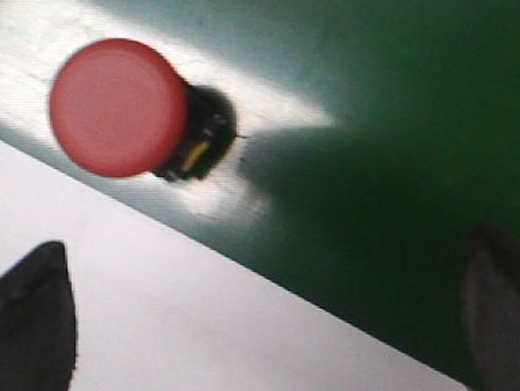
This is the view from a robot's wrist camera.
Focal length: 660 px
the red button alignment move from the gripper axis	2 cm left, then 3 cm up
